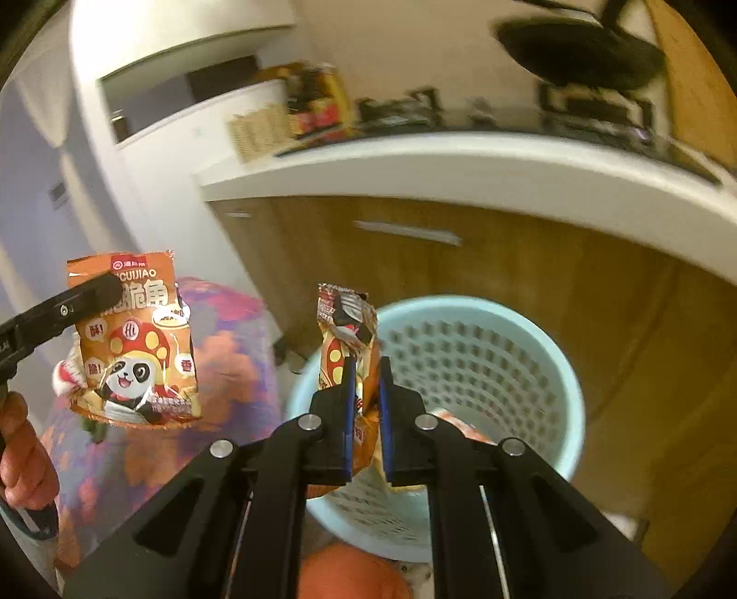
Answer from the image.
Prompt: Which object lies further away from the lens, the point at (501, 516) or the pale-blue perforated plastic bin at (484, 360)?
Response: The pale-blue perforated plastic bin at (484, 360).

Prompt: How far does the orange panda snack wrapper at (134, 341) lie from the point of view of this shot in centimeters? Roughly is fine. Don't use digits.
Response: Twelve centimetres.

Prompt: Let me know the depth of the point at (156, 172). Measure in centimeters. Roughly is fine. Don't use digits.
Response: Fifty-seven centimetres.

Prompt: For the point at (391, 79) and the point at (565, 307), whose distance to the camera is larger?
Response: The point at (391, 79).

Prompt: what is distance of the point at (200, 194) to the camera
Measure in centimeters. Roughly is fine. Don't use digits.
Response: Seventy centimetres.

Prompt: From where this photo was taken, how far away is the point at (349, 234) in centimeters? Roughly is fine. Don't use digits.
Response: Forty-one centimetres.

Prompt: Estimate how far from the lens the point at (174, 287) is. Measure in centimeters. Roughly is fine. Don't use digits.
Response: Fourteen centimetres.

